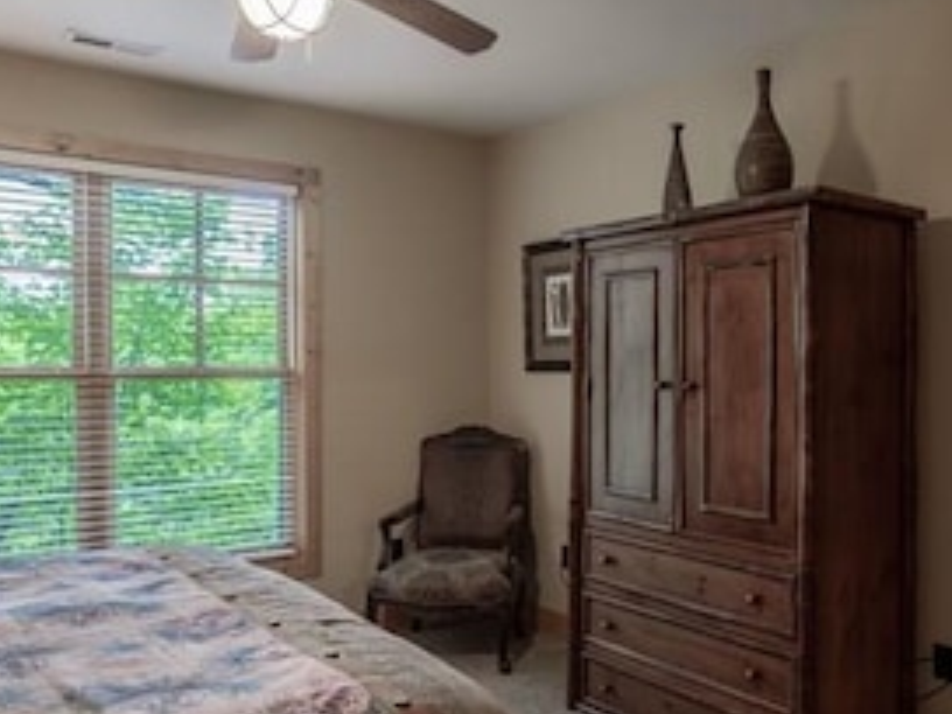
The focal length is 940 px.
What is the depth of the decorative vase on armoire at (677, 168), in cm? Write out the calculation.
Edge pixels: (677, 121), (677, 215)
True span ≈ 33.8 cm
Span in pixels = 215 − 121 = 94 px
Distance = focal length × true span ÷ span in pixels = 940 × 33.8 ÷ 94 = 338.0 cm
